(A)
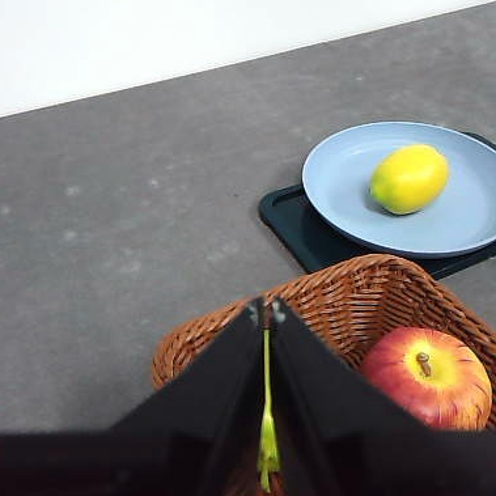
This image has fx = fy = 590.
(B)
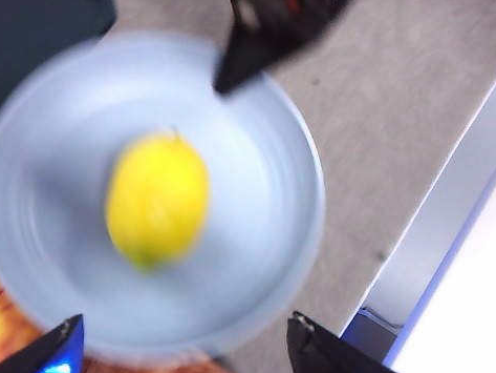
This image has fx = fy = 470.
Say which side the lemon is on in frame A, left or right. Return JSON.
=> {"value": "right"}
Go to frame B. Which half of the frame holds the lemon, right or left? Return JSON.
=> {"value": "left"}
